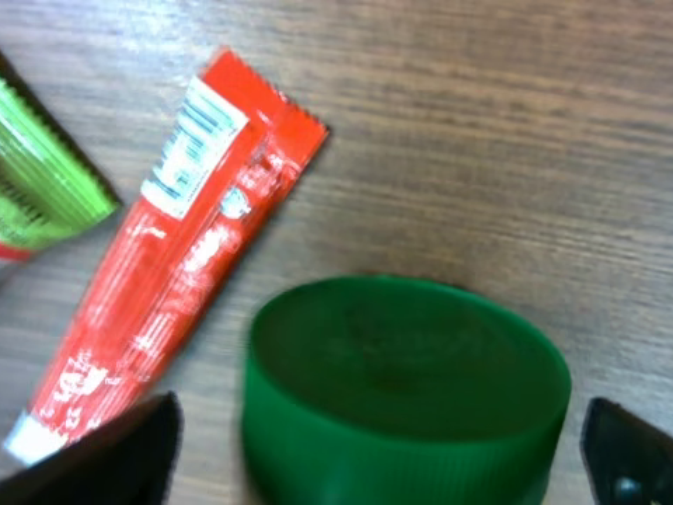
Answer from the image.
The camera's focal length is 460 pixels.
If fog creeps into the image from the top edge, which of the barcode or the green packet at (25, 197) is swallowed first? Return JSON.
=> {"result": "the barcode"}
To pass between the green packet at (25, 197) and the barcode without going around either, which side of the green packet at (25, 197) should the fingers skim past, left or right? Return JSON.
=> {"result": "right"}
If a laser dot intended for the barcode fell on the green packet at (25, 197), would the dot be off to the left or right of where it should be? Return JSON.
=> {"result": "left"}
In pixel coordinates where y counts downward from the top row, which of the green packet at (25, 197) or the barcode has the larger y value? Return JSON.
=> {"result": "the green packet"}
